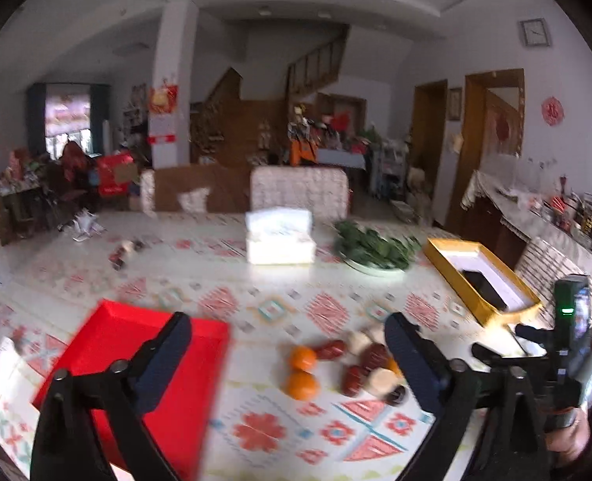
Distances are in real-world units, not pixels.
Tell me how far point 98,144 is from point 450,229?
25.274ft

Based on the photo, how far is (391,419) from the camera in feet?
0.689

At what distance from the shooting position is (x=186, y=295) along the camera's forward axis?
0.393 meters

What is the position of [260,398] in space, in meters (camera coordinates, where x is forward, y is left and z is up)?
(0.236, 0.040, -0.186)

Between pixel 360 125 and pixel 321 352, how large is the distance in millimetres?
4886

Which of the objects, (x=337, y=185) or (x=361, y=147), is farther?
(x=361, y=147)

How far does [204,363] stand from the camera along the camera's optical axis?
268 millimetres

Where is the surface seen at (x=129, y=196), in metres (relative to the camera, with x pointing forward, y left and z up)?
(2.171, 1.835, 0.499)

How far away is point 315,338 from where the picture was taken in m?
0.332

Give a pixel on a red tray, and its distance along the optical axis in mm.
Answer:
[107, 340], 259 mm

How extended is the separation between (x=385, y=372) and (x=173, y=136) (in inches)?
107.24

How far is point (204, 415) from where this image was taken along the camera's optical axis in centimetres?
18.1

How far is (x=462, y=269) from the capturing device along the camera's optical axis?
526 millimetres

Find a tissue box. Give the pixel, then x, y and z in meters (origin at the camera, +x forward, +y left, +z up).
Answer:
[280,238], at (0.493, 0.031, 0.004)

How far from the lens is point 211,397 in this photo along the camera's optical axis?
0.687 feet

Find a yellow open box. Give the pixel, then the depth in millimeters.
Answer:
(482,279), 464 millimeters

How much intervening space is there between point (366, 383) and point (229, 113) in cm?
436.0

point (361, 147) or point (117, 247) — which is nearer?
point (117, 247)

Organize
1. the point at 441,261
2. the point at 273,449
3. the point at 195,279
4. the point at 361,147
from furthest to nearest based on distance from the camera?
1. the point at 361,147
2. the point at 441,261
3. the point at 195,279
4. the point at 273,449

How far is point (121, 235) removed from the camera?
578mm
